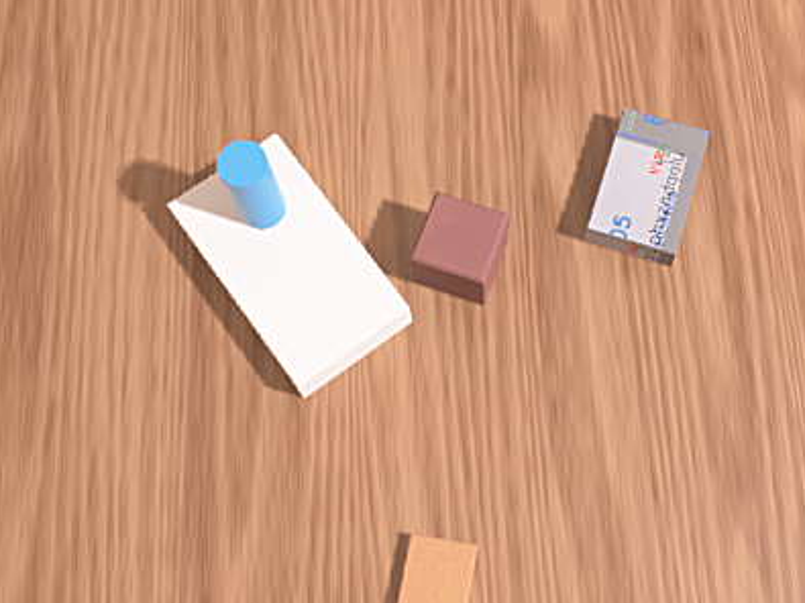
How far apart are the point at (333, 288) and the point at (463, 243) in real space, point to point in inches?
approx. 2.5 inches
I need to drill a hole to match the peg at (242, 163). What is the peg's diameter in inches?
approx. 0.9 inches
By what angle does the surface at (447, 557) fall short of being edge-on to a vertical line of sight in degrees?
approx. 90°
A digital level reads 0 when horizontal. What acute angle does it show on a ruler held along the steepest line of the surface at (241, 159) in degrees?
approx. 0°
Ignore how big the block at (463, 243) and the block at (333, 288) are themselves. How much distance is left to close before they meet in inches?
approx. 0.5 inches
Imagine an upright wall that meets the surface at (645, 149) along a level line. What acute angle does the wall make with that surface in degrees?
approx. 90°
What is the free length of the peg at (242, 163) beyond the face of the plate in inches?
approx. 2.0 inches
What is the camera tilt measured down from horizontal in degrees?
approx. 72°
